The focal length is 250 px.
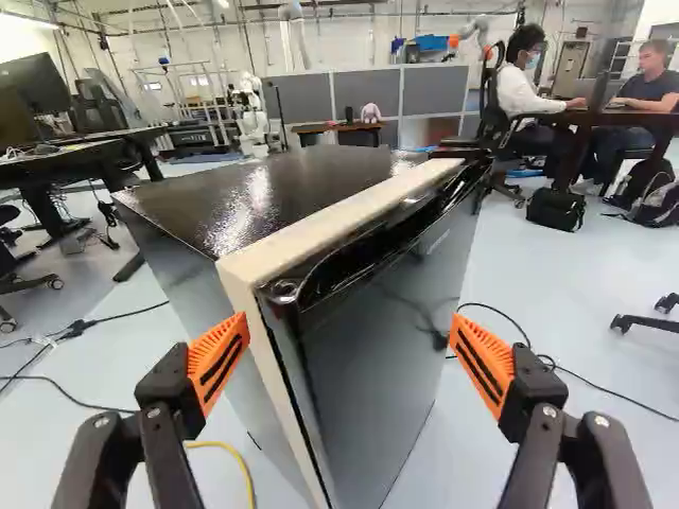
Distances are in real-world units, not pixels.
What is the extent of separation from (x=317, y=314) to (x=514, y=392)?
11.9 centimetres

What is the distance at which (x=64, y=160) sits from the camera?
38.69 inches

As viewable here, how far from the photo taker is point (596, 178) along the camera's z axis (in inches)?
92.71

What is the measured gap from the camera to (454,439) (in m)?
0.749

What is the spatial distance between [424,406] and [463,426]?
0.656ft

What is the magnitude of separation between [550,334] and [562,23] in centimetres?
808.9

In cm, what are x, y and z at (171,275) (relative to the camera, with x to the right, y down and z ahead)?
(-22.9, 1.4, 32.3)

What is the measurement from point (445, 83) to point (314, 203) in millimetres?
3932

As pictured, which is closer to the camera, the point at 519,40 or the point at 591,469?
the point at 591,469

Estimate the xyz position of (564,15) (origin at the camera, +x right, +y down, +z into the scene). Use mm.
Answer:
(4731, -5501, 5305)

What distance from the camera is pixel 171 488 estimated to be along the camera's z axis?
0.258 feet

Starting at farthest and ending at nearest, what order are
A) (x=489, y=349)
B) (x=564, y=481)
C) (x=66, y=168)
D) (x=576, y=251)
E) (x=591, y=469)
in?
(x=576, y=251)
(x=66, y=168)
(x=564, y=481)
(x=489, y=349)
(x=591, y=469)

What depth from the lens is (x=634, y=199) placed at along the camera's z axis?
6.593 feet

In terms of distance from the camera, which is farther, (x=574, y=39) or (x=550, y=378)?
(x=574, y=39)

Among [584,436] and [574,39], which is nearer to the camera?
[584,436]

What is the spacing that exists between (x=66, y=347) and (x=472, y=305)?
1943 mm

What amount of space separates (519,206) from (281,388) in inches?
106.23

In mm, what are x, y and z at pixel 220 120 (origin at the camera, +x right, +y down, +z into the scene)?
(-2471, -2732, 4776)

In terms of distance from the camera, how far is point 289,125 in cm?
300.6

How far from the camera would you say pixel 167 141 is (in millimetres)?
4797

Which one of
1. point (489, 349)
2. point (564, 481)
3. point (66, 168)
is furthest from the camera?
point (66, 168)

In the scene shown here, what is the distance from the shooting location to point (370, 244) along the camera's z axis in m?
0.223

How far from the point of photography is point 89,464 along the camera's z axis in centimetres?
8.3
